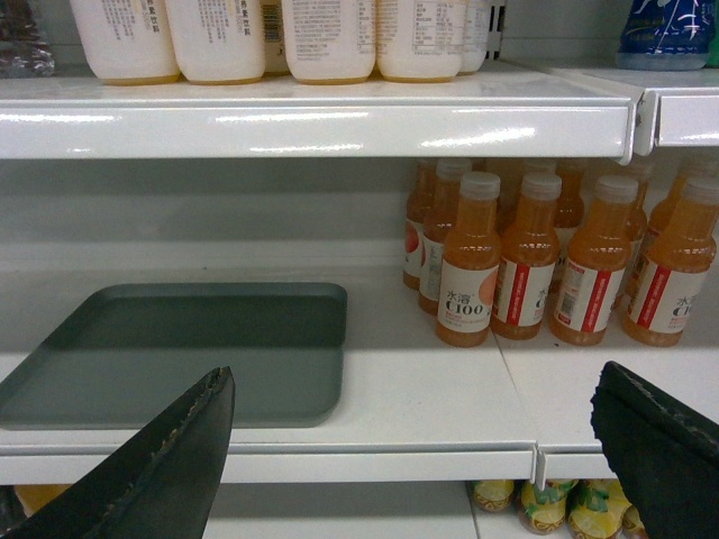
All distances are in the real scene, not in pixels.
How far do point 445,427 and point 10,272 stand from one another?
69.7 centimetres

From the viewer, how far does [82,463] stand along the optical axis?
1.322 ft

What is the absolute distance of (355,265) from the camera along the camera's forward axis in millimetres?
695

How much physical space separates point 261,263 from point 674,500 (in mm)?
657

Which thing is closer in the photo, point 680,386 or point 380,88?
point 380,88

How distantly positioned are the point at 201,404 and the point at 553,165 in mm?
511

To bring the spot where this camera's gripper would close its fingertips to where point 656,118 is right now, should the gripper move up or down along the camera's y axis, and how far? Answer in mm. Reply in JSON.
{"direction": "up", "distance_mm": 113}

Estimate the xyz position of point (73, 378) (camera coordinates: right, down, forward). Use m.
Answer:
(-0.315, 0.109, 0.478)

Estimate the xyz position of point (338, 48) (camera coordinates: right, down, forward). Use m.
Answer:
(-0.019, -0.151, 0.296)

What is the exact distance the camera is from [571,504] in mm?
607

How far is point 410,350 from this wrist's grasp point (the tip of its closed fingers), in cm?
42.6

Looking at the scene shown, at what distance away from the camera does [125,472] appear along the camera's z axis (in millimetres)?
68

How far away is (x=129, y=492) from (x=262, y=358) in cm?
44.5

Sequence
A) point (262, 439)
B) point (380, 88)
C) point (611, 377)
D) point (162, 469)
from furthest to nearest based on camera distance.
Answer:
point (262, 439) > point (380, 88) > point (611, 377) > point (162, 469)

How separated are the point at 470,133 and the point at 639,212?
0.318 metres

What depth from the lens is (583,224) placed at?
1.714 feet

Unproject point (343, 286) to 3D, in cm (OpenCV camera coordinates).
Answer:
(-3.6, 1.3, 64.5)

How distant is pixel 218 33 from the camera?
30.0 centimetres

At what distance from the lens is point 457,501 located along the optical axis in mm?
665

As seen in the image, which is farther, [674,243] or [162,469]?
[674,243]

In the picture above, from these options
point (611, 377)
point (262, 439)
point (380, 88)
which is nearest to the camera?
point (611, 377)

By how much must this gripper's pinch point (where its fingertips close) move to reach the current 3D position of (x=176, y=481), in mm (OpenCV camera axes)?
(-42, 12, -25)

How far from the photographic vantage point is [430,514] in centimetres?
64.9

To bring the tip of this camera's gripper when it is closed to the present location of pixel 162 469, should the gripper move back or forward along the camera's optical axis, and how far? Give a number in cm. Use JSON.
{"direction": "back", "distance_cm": 3.0}

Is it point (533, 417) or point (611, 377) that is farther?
point (533, 417)

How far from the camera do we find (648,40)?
0.373 meters

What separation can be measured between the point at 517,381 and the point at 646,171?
28.0cm
